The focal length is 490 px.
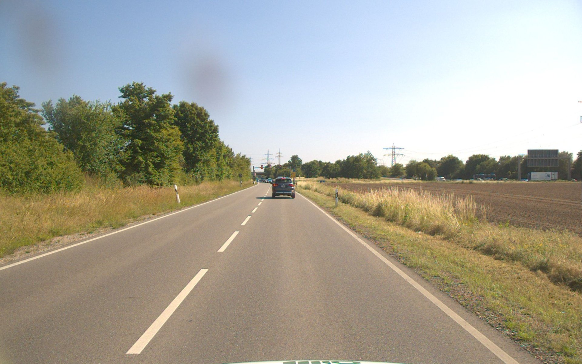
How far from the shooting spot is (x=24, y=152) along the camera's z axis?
17750 millimetres

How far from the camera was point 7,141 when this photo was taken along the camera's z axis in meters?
17.8

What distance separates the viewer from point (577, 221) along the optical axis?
25.4m

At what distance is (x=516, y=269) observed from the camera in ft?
28.6

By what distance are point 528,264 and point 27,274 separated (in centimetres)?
871

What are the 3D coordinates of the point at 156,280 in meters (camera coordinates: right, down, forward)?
(-2.08, 1.45, 7.33)

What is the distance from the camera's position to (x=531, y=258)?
30.8ft

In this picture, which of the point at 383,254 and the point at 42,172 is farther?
the point at 42,172

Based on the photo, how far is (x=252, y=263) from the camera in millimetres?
8853

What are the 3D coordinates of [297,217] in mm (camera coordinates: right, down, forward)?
(69, 1443, 19103)

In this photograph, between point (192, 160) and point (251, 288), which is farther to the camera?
point (192, 160)

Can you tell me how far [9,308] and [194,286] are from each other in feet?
7.38

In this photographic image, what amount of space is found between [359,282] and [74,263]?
5089mm

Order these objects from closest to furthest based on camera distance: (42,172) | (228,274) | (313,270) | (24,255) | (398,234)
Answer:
(228,274) → (313,270) → (24,255) → (398,234) → (42,172)

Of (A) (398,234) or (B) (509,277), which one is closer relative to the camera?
(B) (509,277)

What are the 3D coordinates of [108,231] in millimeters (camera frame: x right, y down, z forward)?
(-5393, 1433, 14092)

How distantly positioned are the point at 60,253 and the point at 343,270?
5580 millimetres

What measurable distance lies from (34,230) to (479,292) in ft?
33.7

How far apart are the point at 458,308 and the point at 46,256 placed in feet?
24.4

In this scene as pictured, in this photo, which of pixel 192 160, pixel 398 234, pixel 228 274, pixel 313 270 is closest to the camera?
pixel 228 274

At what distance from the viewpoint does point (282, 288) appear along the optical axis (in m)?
6.80

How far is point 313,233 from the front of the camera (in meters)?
13.8

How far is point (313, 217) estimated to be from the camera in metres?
19.1
